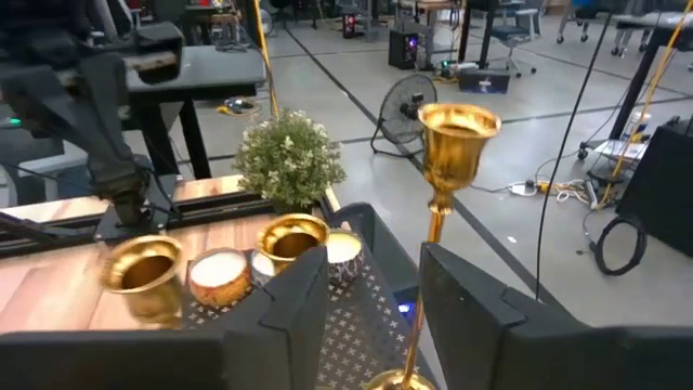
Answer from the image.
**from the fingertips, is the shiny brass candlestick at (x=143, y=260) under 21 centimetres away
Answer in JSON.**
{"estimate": true}

